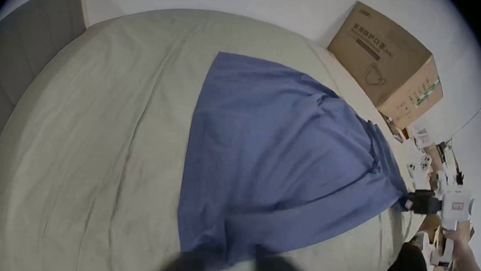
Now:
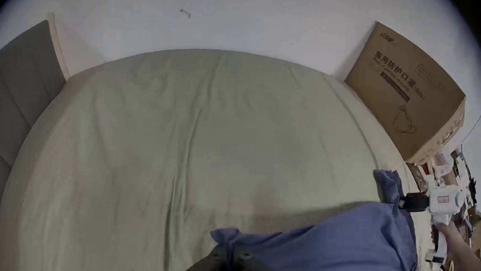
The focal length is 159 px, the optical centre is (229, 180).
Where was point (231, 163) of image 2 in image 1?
[215, 47]
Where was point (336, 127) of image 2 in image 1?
[300, 56]
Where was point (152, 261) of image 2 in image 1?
[157, 71]
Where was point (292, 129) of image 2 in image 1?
[260, 46]
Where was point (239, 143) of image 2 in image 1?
[221, 43]
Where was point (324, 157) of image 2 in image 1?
[283, 60]
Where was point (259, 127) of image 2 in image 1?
[237, 40]
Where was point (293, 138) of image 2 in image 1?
[260, 48]
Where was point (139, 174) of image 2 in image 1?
[157, 47]
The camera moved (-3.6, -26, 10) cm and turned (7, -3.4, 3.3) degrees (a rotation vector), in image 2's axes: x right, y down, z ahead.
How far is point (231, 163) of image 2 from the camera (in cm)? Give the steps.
Match in image 1: (215, 47)
Lens distortion: too large to triangulate
Depth ~ 24.4 cm
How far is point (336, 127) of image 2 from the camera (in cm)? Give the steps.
Match in image 1: (300, 56)
Lens distortion: too large to triangulate
Depth ~ 35.8 cm
